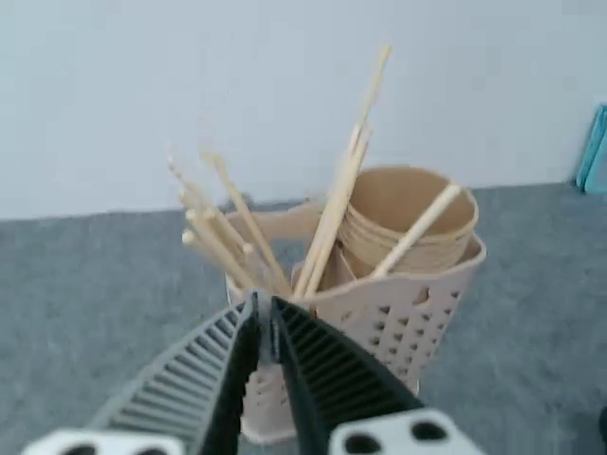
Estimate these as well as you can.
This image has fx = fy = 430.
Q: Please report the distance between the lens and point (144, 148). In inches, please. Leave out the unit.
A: 19.2
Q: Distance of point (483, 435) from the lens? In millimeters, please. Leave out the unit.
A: 303
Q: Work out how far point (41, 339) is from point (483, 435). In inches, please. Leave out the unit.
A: 13.5
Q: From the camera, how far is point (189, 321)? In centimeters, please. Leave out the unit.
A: 37.5
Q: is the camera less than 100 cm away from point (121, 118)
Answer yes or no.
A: yes
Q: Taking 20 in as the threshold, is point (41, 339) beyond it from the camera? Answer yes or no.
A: no
